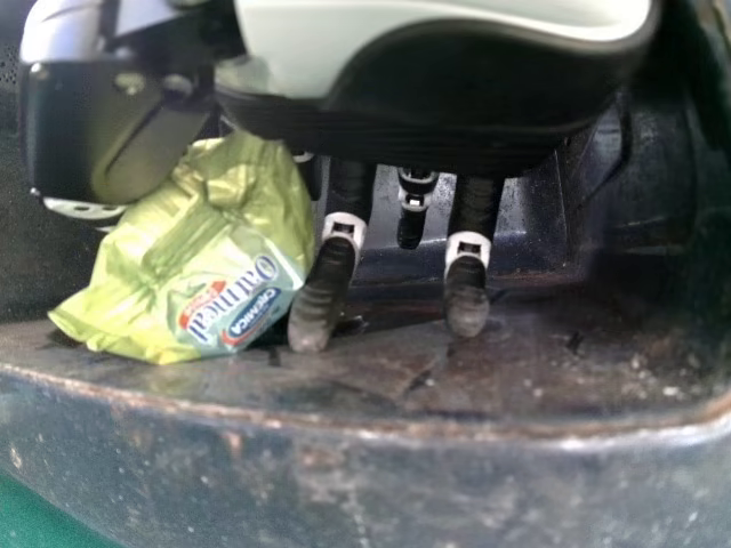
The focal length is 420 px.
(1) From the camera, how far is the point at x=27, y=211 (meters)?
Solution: About 0.22 m.
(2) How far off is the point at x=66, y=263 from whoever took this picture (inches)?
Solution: Maybe 10 in.
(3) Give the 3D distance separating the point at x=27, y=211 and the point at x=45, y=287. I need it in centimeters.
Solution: 5 cm or so.
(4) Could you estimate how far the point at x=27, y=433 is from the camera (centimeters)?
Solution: Depth: 8 cm.
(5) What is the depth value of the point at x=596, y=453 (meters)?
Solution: The camera is 0.04 m from the point at x=596, y=453.
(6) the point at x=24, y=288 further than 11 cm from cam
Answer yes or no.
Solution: yes
